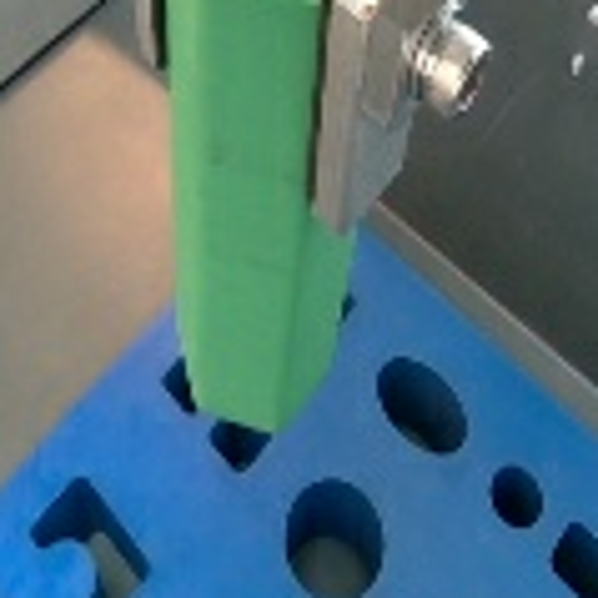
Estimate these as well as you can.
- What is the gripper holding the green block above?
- A board with holes
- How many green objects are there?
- One
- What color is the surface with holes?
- Blue
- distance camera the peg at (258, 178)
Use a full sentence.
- Measured from the camera, the peg at (258, 178) is 0.136m away.
